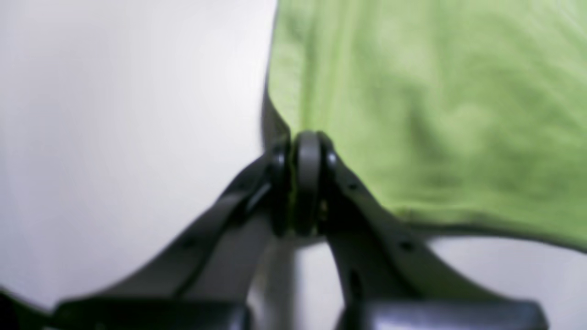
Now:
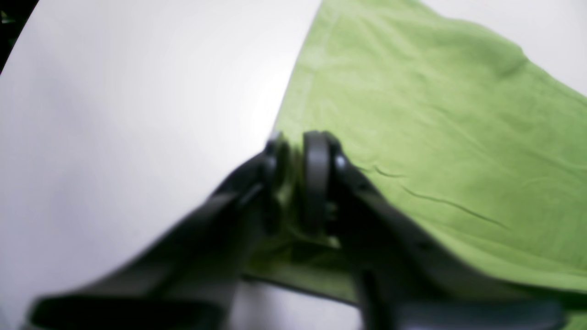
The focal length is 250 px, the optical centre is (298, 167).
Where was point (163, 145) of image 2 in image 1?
out of view
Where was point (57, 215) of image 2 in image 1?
out of view
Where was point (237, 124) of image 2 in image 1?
out of view
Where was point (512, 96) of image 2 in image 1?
out of view
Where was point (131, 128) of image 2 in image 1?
out of view
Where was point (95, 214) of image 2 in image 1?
out of view
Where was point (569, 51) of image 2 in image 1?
out of view
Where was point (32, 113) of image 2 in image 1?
out of view
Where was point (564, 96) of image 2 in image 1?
out of view
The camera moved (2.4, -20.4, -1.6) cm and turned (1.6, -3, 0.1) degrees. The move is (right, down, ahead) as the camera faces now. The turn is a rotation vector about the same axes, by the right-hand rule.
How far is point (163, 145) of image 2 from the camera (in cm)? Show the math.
In image 1: out of view, so can't triangulate
Estimated depth ≈ 18.6 cm
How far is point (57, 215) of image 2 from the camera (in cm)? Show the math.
In image 1: out of view, so can't triangulate
Estimated depth ≈ 16.8 cm
